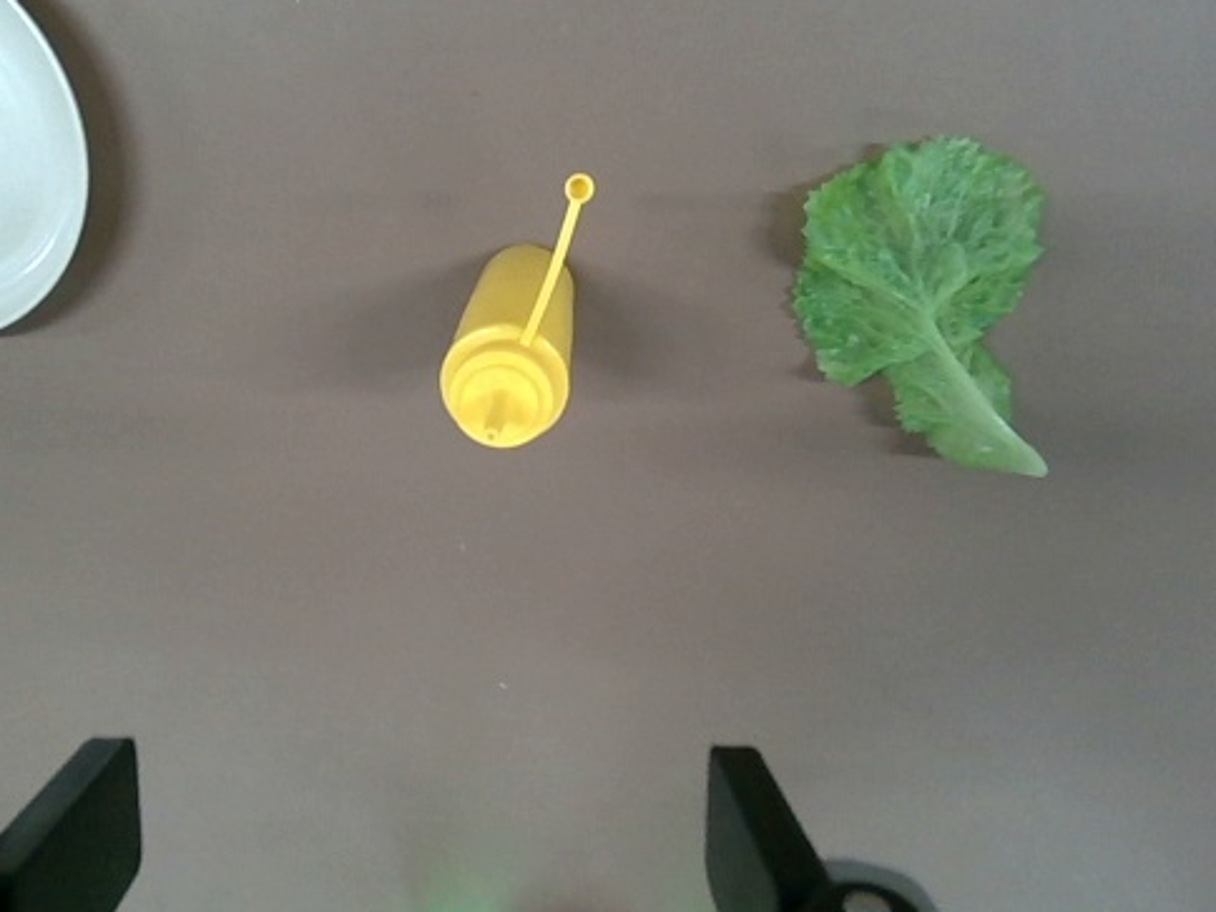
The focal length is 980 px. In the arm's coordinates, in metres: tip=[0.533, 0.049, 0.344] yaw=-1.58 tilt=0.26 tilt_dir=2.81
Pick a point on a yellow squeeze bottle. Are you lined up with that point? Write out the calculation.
Yellow squeeze bottle: at (503, 373)
Going straight down, the gripper lands at: (505, 388)
Error right in the picture ~ 0.000 m
Error up in the picture ~ 0.006 m
Picture right, in the arm's axes = (cos(yaw), sin(yaw)) = (cos(-1.58), sin(-1.58)) = (-0.009, -1.000)
Picture up, in the arm's axes = (-sin(yaw), cos(yaw)) = (1.000, -0.009)
Move = error right * picture right + error up * picture up = 0.000 * (-0.009, -1.000) + 0.006 * (1.000, -0.009) = (0.006, 0.000) m
Goal = tip + move = (0.533, 0.049) + (0.006, 0.000) = (0.539, 0.049) m
Length of the move = sqrt(0.006**2 + 0.000**2) = 0.006 m
Lined up (within 0.02 m)? 0.006 < 0.02, so yes
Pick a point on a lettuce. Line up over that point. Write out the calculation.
Lettuce: at (923, 247)
Going straight down, the gripper lands at: (505, 388)
Error right in the picture ~ 0.185 m
Error up in the picture ~ 0.026 m
Picture right, in the arm's axes = (cos(yaw), sin(yaw)) = (cos(-1.58), sin(-1.58)) = (-0.009, -1.000)
Picture up, in the arm's axes = (-sin(yaw), cos(yaw)) = (1.000, -0.009)
Move = error right * picture right + error up * picture up = 0.185 * (-0.009, -1.000) + 0.026 * (1.000, -0.009) = (0.024, -0.185) m
Goal = tip + move = (0.533, 0.049) + (0.024, -0.185) = (0.557, -0.136) m
Length of the move = sqrt(0.024**2 + (-0.185)**2) = 0.187 m
Lined up already (within 0.02 m)? 0.187 >= 0.02, so no
